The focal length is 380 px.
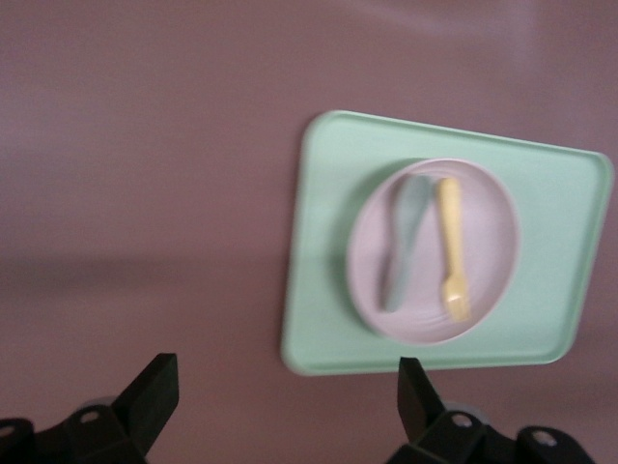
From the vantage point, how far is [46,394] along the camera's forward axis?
1.079ft

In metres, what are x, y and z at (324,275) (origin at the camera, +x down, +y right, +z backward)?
(0.040, 0.013, -0.376)

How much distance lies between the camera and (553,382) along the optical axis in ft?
1.621

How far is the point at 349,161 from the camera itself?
362 mm

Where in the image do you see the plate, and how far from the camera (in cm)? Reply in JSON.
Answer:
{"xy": [487, 242], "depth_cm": 41.1}

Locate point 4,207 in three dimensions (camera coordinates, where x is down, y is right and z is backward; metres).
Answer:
(-0.023, -0.246, -0.296)

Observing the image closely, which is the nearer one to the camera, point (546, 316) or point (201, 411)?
point (201, 411)

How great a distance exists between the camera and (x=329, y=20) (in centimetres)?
33.6

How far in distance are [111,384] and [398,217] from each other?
1.024ft

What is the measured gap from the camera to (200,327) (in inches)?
13.99

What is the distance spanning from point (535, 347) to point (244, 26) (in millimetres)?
495

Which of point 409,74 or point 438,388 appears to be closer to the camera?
point 409,74

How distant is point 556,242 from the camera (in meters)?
0.450

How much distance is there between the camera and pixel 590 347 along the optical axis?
50.2cm

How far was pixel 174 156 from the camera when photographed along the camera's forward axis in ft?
1.059

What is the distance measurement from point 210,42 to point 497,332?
44.0 centimetres

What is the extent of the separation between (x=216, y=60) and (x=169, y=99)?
5.2 centimetres

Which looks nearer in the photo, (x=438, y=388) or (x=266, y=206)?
(x=266, y=206)
